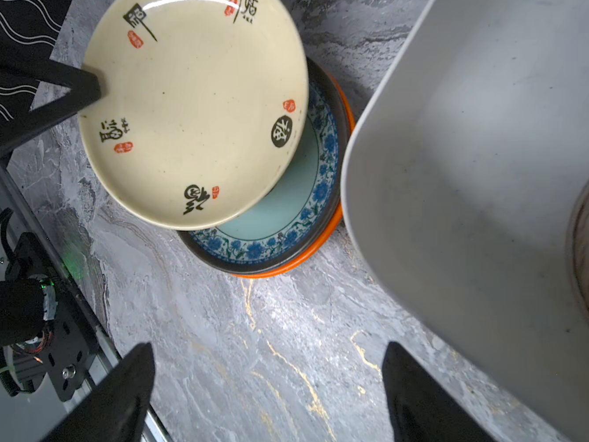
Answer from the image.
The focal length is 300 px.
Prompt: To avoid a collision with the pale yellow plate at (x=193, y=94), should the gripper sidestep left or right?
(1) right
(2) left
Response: (1) right

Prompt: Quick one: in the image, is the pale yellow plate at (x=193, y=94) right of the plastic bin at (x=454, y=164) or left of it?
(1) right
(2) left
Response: (2) left

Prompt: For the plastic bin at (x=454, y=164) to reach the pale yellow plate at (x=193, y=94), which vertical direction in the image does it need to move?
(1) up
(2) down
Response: (1) up

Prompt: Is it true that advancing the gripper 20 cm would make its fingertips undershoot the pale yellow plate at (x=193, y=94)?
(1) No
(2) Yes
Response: (1) No

